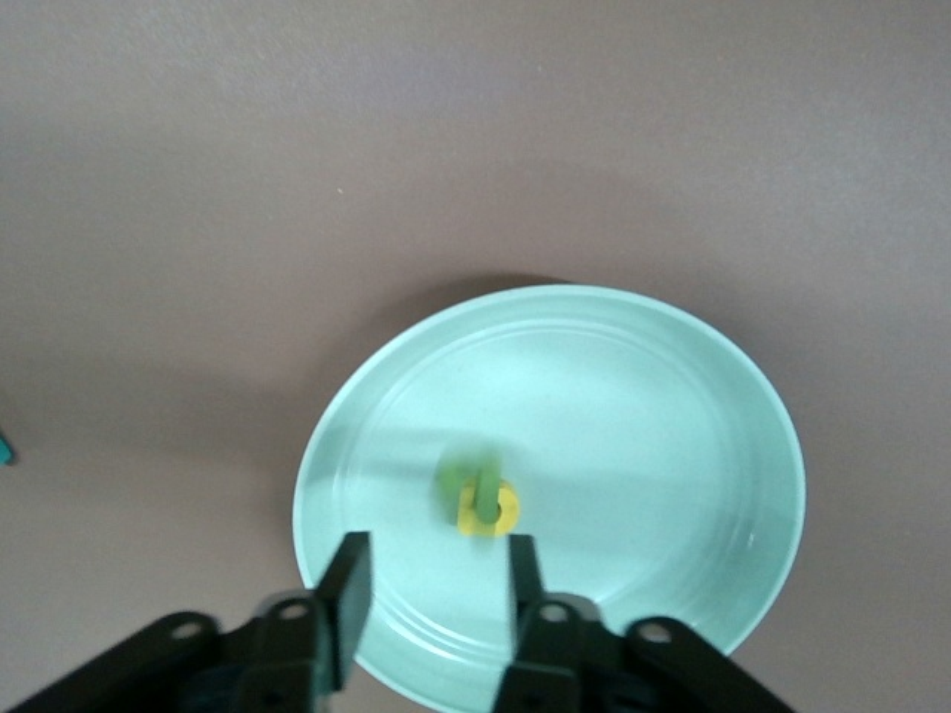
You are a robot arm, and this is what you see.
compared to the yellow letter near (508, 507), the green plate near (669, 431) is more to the right in this shot.
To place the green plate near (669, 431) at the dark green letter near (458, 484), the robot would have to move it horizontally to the left in the image.
